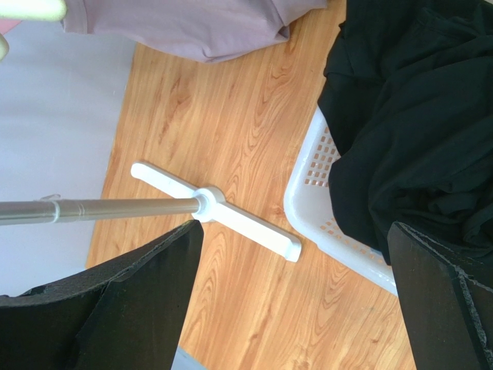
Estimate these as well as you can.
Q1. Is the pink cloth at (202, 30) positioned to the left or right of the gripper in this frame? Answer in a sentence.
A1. To line up with the pink cloth at (202, 30), the gripper must shift left.

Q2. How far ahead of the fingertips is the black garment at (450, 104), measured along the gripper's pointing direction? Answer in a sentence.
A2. Along the gripper's pointing direction, the black garment at (450, 104) lies ahead of the fingertips by 14.1 centimeters.

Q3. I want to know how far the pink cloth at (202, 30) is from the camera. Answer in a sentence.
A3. Relative to the camera, the pink cloth at (202, 30) sits at a depth of 43.0 centimeters.

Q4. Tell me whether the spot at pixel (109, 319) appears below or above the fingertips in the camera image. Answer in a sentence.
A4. In the camera image, the spot at pixel (109, 319) is below the fingertips.

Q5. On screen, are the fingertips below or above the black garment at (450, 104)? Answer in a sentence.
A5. In the shot, the fingertips are below the black garment at (450, 104).

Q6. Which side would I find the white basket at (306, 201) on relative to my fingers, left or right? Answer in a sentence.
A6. Relative to the end effector, the white basket falls on the right.

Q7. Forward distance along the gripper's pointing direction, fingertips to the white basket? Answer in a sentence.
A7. The axial distance from the jaws to the white basket is 15.8 centimeters.

